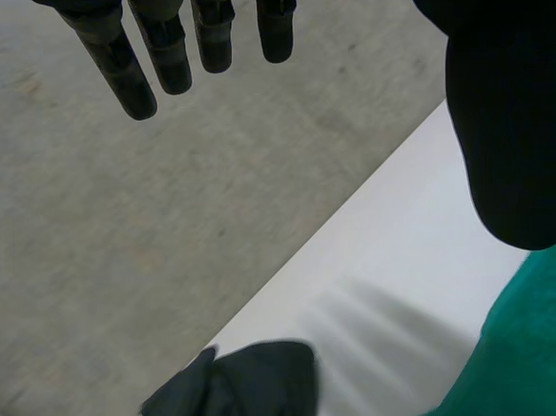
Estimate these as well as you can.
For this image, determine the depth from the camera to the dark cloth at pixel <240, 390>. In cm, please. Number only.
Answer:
26.1
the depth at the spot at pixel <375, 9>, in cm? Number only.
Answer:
58.6
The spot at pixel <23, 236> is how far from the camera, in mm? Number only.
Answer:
488
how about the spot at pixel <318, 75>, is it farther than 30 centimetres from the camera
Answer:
Yes.
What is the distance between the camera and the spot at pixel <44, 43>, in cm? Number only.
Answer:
48.3
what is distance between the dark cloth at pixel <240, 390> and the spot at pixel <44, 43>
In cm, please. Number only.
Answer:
49.0
